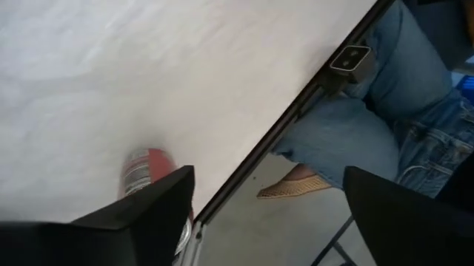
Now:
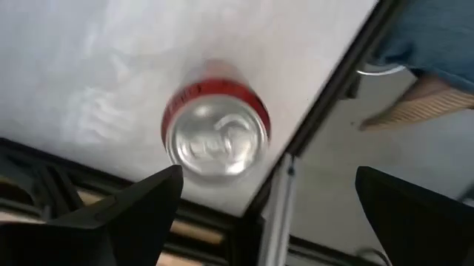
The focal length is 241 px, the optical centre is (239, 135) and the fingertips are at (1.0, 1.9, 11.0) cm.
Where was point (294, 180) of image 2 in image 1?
[201, 244]
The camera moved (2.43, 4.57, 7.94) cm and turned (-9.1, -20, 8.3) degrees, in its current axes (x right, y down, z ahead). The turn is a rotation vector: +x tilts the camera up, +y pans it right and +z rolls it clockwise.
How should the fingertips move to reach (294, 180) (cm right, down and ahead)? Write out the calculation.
Match in image 1: (201, 244)
Lens distortion: small, but the shift is too small to rely on once the turn is undone
Depth by eye ≈ 28.8 cm
Right of the camera = (x - centre x) · depth / focal length = (294 - 239) · 28.8 / 241 = 6.6 cm
Down from the camera = (y - centre y) · depth / focal length = (180 - 135) · 28.8 / 241 = 5.4 cm
Offset = (right, down, depth) - fingertips = (6.6, 5.4, 28.8) - (1.0, 1.9, 11.0) = (5.6, 3.5, 17.8) cm
Would closing now pinch that exact spot? no
